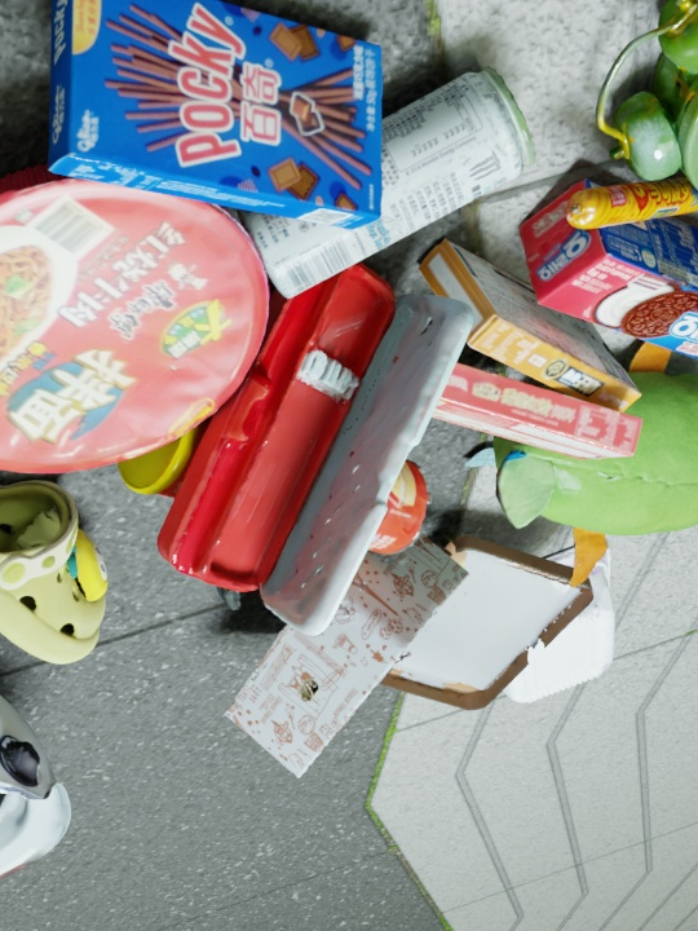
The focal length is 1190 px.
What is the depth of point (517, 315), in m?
0.707
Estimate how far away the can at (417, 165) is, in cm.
60.6
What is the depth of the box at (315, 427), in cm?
65.3
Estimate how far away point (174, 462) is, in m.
0.721
